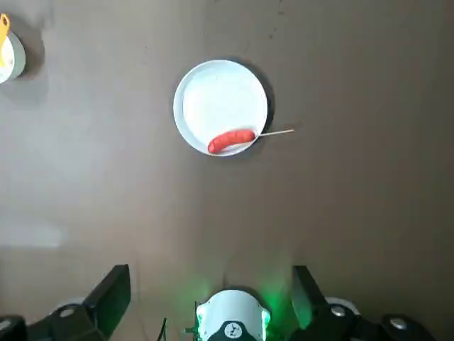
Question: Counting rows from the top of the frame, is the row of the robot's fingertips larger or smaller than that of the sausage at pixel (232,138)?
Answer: larger

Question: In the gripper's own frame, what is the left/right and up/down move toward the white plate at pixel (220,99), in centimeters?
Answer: left: 0.8 cm and up: 15.2 cm

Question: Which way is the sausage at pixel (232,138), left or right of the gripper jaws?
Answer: right

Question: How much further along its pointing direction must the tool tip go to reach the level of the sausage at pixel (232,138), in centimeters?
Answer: around 39.7 cm

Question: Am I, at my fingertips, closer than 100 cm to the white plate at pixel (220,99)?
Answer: yes

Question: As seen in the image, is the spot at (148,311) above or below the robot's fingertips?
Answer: below

